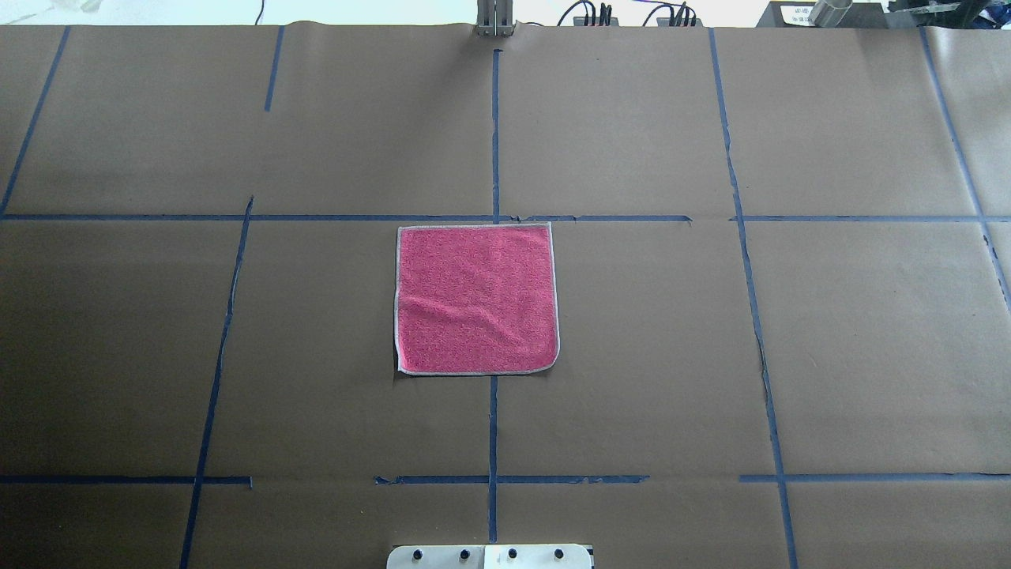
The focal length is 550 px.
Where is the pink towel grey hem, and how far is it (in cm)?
(471, 299), 84.6 cm
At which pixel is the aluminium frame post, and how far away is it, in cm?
(494, 18), 99.0 cm
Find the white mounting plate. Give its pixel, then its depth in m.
(539, 556), 0.710 m
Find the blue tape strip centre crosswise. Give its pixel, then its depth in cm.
(225, 218), 89.5 cm
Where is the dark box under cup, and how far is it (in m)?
(815, 13), 1.090 m
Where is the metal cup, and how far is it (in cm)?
(824, 13), 107.6 cm
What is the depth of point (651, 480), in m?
0.760
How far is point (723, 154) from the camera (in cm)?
94.3
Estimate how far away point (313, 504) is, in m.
0.739
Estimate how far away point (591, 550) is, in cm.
72.3
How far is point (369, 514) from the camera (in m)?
0.737
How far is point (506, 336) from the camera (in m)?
0.825
